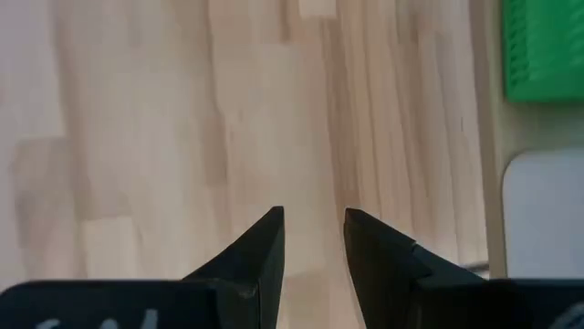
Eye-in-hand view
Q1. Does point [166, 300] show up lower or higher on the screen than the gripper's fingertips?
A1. In the image, point [166, 300] appears lower than the gripper's fingertips.

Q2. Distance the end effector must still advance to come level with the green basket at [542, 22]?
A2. Estimated 7.4 centimetres.

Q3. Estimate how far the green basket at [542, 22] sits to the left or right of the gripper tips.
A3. 12.0 centimetres to the right or so.

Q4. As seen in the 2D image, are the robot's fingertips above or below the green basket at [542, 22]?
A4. In the 2D image, the robot's fingertips are below the green basket at [542, 22].

